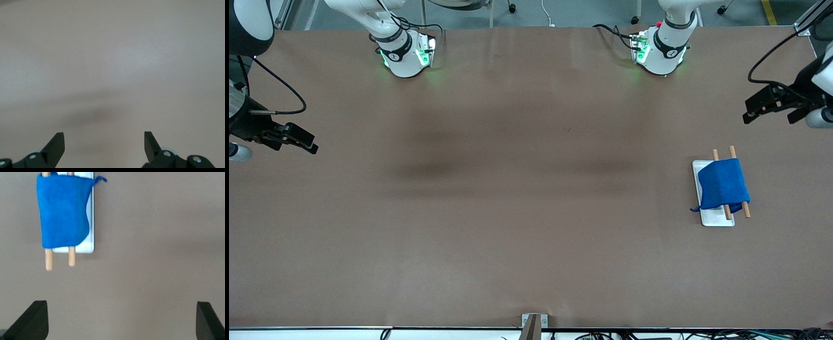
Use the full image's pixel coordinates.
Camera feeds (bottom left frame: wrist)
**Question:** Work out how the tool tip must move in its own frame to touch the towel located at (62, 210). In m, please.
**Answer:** 0.141 left, 0.055 up, 0.345 forward

